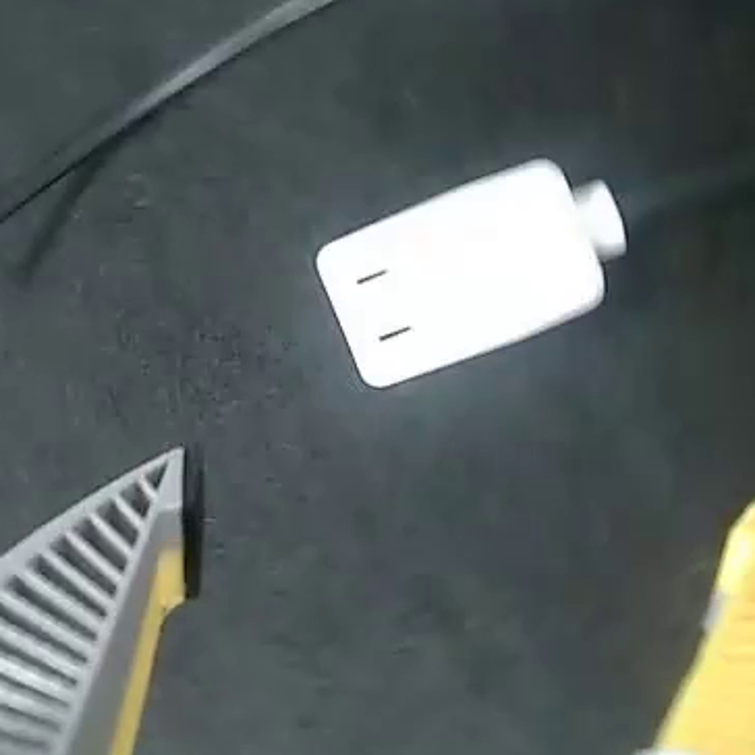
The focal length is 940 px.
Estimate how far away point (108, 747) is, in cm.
9.2
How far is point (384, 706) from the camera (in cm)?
20.7
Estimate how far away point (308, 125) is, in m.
0.208
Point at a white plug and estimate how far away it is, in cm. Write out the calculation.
Pixel: (488, 264)
Edge pixels: (342, 324), (616, 211)
Size in the image = √((616 − 342)² + (324 − 211)²) = 296 px
True size ≈ 5.5 cm
Distance from the camera = focal length × true size ÷ size in the image = 940 × 5.5 ÷ 296 = 17.5 cm
